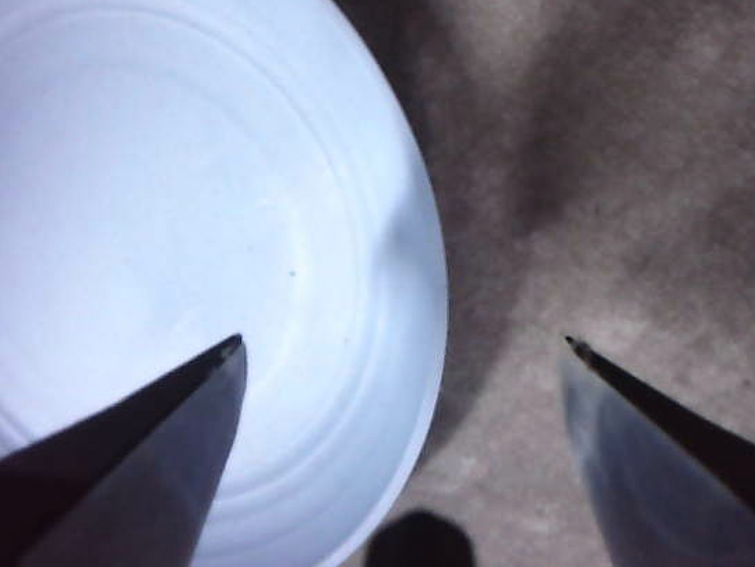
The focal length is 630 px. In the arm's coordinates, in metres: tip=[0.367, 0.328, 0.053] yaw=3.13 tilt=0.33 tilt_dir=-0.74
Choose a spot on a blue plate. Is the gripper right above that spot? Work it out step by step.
Blue plate: at (165, 176)
Going straight down, the gripper lands at: (423, 334)
Gap right in the image ≈ -0.078 m
Gap up in the image ≈ 0.033 m
Image right, in the arm's axes = (cos(yaw), sin(yaw)) = (cos(3.13), sin(3.13)) = (-1.000, 0.012)
Image up, in the arm's axes = (-sin(yaw), cos(yaw)) = (-0.012, -1.000)
Move = gap right × image right + gap up × image up = -0.078 × (-1.000, 0.012) + 0.033 × (-0.012, -1.000) = (0.078, -0.034) m
Target = tip + move = (0.367, 0.328) + (0.078, -0.034) = (0.445, 0.294) m
Distance to move = √(0.078² + (-0.034)²) = 0.085 m
Lined up (within 0.02 m)? 0.085 ≥ 0.02, so no
